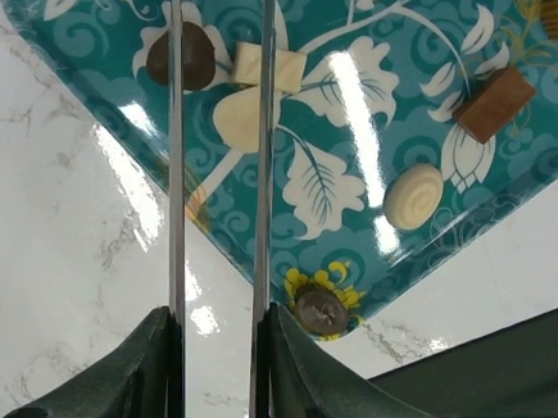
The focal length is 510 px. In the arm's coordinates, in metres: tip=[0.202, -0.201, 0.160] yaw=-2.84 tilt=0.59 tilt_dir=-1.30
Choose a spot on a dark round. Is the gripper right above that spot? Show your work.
Dark round: at (191, 57)
Spot straight below the gripper: (215, 217)
Gap right in the picture ≈ -0.011 m
Gap up in the picture ≈ 0.083 m
Picture right, in the arm's axes = (cos(yaw), sin(yaw)) = (cos(-2.84), sin(-2.84)) = (-0.955, -0.297)
Picture up, in the arm's axes = (-sin(yaw), cos(yaw)) = (0.297, -0.955)
Move = gap right × picture right + gap up × picture up = -0.011 × (-0.955, -0.297) + 0.083 × (0.297, -0.955) = (0.035, -0.076) m
Goal = tip + move = (0.202, -0.201) + (0.035, -0.076) = (0.237, -0.277) m
Distance to move = √(0.035² + (-0.076)²) = 0.084 m
Lined up (within 0.02 m)? 0.084 ≥ 0.02, so no
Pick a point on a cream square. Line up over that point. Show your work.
Cream square: at (290, 71)
Spot straight below the gripper: (215, 217)
Gap right in the picture ≈ 0.038 m
Gap up in the picture ≈ 0.077 m
Picture right, in the arm's axes = (cos(yaw), sin(yaw)) = (cos(-2.84), sin(-2.84)) = (-0.955, -0.297)
Picture up, in the arm's axes = (-sin(yaw), cos(yaw)) = (0.297, -0.955)
Move = gap right × picture right + gap up × picture up = 0.038 × (-0.955, -0.297) + 0.077 × (0.297, -0.955) = (-0.013, -0.085) m
Goal = tip + move = (0.202, -0.201) + (-0.013, -0.085) = (0.189, -0.286) m
Distance to move = √((-0.013)² + (-0.085)²) = 0.086 m
Lined up before the move (within 0.02 m)? 0.086 ≥ 0.02, so no
